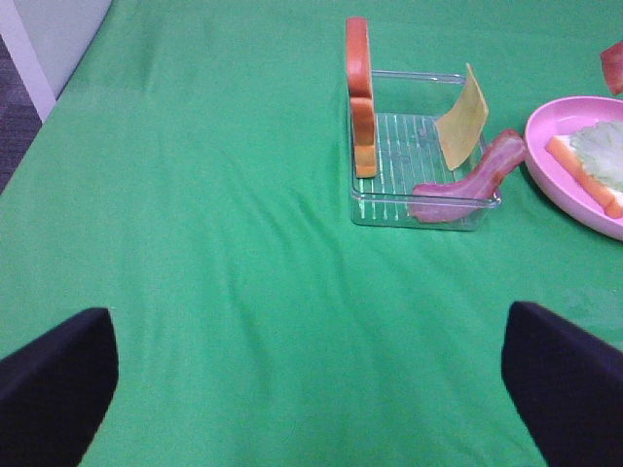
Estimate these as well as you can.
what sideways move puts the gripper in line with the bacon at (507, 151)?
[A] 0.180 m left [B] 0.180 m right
B
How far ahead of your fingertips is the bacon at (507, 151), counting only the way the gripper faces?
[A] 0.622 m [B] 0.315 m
B
